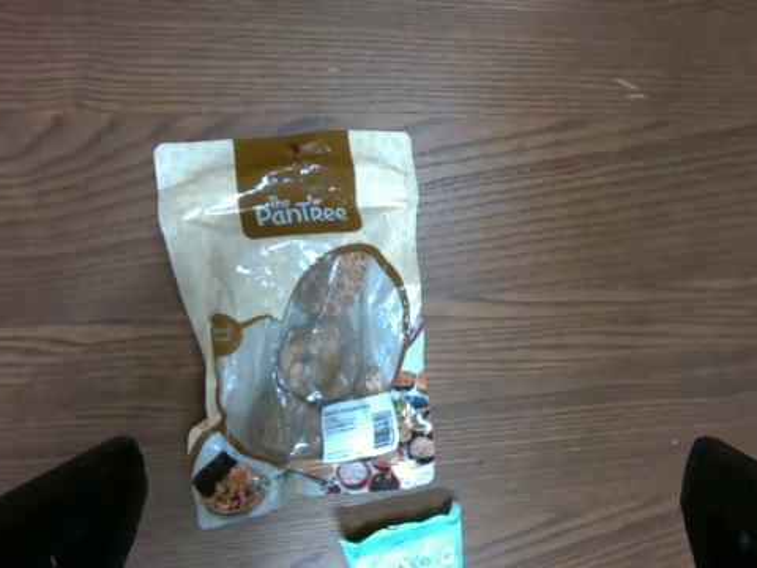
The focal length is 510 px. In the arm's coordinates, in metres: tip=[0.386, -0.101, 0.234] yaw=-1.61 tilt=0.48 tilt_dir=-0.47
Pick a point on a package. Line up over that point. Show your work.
Package: pixel (289, 210)
Where the gripper would land: (327, 331)
Offset right in the image ≈ -0.023 m
Offset up in the image ≈ 0.071 m
Image right, in the arm's axes = (cos(yaw), sin(yaw)) = (cos(-1.61), sin(-1.61)) = (-0.039, -0.999)
Image up, in the arm's axes = (-sin(yaw), cos(yaw)) = (0.999, -0.039)
Move = offset right × image right + offset up × image up = -0.023 × (-0.039, -0.999) + 0.071 × (0.999, -0.039) = (0.072, 0.020) m
Target = tip + move = (0.386, -0.101) + (0.072, 0.020) = (0.458, -0.081) m
Distance to move = √(0.072² + 0.020²) = 0.075 m
Already lined up (within 0.02 m)? 0.075 ≥ 0.02, so no
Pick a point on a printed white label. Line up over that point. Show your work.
Printed white label: pixel (360, 420)
Where the gripper would land: (327, 331)
Offset right in the image ≈ 0.020 m
Offset up in the image ≈ -0.054 m
Image right, in the arm's axes = (cos(yaw), sin(yaw)) = (cos(-1.61), sin(-1.61)) = (-0.039, -0.999)
Image up, in the arm's axes = (-sin(yaw), cos(yaw)) = (0.999, -0.039)
Move = offset right × image right + offset up × image up = 0.020 × (-0.039, -0.999) + (-0.054) × (0.999, -0.039) = (-0.055, -0.018) m
Target = tip + move = (0.386, -0.101) + (-0.055, -0.018) = (0.331, -0.119) m
Distance to move = √((-0.055)² + (-0.018)²) = 0.058 m
Already lined up (within 0.02 m)? 0.058 ≥ 0.02, so no
